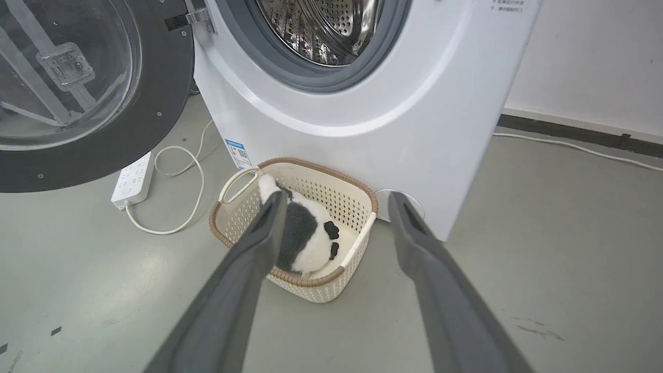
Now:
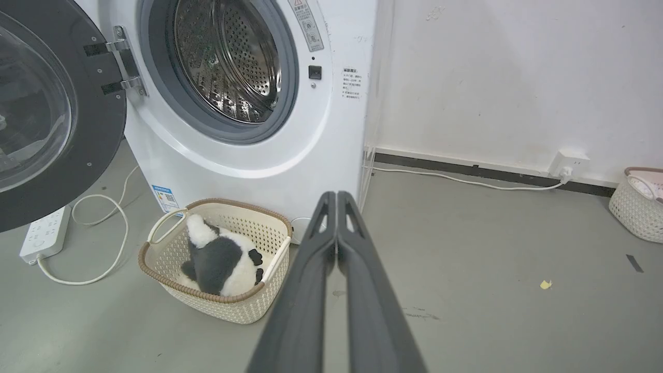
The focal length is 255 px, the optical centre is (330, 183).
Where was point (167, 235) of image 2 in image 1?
[239, 195]
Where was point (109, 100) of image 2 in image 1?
[174, 39]
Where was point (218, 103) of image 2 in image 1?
[293, 46]
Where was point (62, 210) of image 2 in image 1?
[146, 159]
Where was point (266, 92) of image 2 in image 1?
[348, 31]
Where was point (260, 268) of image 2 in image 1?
[335, 242]
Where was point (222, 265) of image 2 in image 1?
[294, 237]
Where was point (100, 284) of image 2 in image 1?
[178, 236]
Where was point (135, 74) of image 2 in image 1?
[202, 6]
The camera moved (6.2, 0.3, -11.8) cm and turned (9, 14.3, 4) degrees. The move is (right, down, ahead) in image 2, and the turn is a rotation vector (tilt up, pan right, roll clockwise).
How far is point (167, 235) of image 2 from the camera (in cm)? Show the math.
Match in image 1: (239, 195)
Lens distortion: small
With the camera's turn undone = (239, 195) rotated by (-9, -14.3, -4) degrees = (158, 250)
Disparity in y = 250 - 235 = 15 px
Pixels from centre = 250 - 183 = 67 px
Depth = (focal length * move down - pixels from centre * move ahead) / disparity = (255 * 0.3 - 67 * (-11.8)) / 15 = (76.5 - (-790.6)) / 15 = 867.1 / 15 = 57.8 cm
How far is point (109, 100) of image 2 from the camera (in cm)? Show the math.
Match in image 1: (174, 39)
Lens distortion: too large to triangulate
Depth: about 50.0 cm
